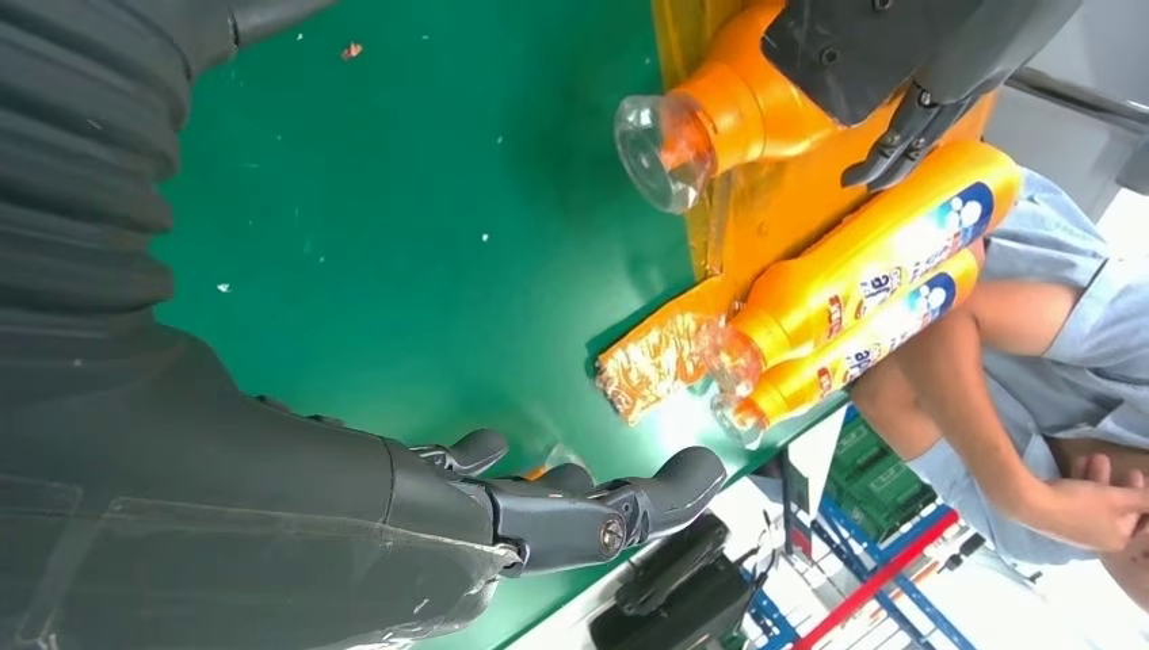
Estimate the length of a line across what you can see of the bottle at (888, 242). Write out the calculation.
True size ≈ 29.5 cm
Endpoints: (708, 368), (1009, 159)
Size in pixels = √((1009 − 708)² + (368 − 159)²) = 366 px
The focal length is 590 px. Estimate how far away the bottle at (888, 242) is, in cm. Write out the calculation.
Distance = focal length × true size ÷ size in pixels = 590 × 29.5 ÷ 366 = 47.6 cm
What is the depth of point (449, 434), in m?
0.423
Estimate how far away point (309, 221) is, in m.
0.275
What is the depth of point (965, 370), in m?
0.624
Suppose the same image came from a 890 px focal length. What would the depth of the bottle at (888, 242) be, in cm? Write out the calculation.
Distance = focal length × true size ÷ size in pixels = 890 × 29.5 ÷ 366 = 71.7 cm
